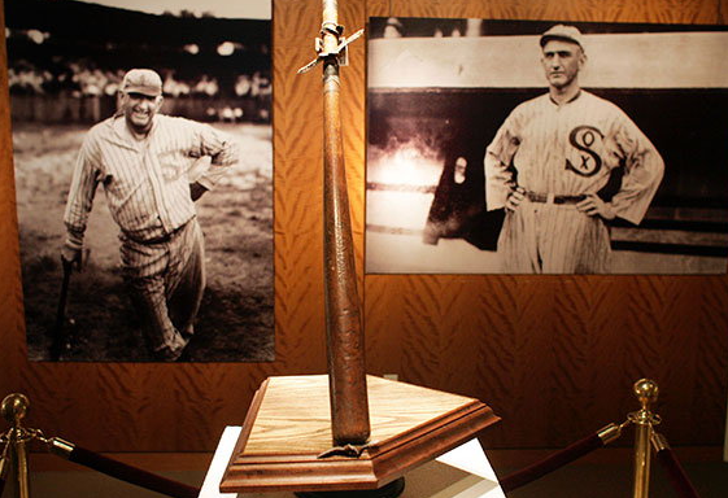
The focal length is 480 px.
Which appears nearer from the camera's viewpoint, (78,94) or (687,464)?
(78,94)

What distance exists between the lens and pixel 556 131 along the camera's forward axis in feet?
8.88

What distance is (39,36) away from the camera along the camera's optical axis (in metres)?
2.51

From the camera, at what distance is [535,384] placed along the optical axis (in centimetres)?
289

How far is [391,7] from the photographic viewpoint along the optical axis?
2596mm

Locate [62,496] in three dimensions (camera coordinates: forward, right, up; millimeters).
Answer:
(2600, -1635, -1341)

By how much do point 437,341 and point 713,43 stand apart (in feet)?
7.44

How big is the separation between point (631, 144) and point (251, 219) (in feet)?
7.15

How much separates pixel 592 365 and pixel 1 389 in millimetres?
3450

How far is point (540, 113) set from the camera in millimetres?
2694

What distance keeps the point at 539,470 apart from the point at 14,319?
2.82m

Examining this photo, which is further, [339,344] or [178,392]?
[178,392]

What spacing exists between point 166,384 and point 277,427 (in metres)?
1.81

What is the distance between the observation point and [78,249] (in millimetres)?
2640

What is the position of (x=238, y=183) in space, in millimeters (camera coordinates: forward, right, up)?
(2656, -702, 366)

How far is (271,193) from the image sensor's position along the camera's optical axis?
2.67 m

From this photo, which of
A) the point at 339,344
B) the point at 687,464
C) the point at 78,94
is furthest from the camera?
the point at 687,464

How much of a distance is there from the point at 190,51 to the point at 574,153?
219 centimetres

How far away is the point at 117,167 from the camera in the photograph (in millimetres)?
2584

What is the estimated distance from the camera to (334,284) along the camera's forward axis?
115 centimetres

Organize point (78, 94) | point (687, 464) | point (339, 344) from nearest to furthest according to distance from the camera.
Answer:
point (339, 344), point (78, 94), point (687, 464)

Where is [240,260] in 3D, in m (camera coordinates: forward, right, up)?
(2.71, -0.70, -0.06)
